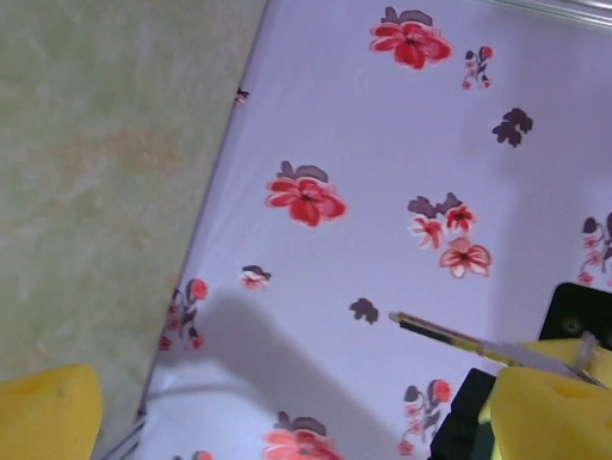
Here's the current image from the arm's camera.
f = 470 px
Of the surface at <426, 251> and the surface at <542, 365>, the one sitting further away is the surface at <426, 251>.
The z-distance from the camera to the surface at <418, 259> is 68 centimetres.
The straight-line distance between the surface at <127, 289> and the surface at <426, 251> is 41 centimetres.
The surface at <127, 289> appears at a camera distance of 49 centimetres.
